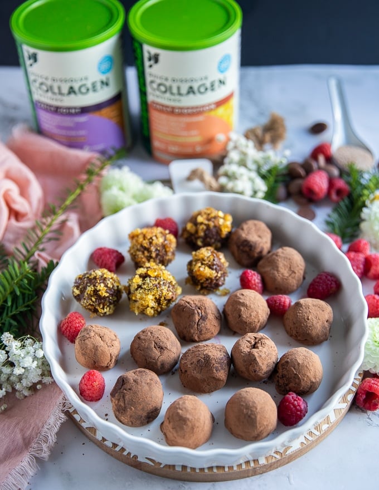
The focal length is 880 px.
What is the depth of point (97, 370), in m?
0.615
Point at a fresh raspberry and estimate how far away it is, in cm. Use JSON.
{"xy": [291, 409], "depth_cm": 58.0}
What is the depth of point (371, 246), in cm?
71.5
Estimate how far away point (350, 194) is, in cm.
75.6
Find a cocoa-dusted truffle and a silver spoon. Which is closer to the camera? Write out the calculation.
Cocoa-dusted truffle: pixel (137, 397), depth ≈ 58.0 cm
Silver spoon: pixel (345, 132), depth ≈ 81.3 cm
Compare the depths: 58.0 < 81.3
Answer: cocoa-dusted truffle
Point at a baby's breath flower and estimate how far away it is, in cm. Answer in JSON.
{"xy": [246, 167], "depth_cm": 76.3}
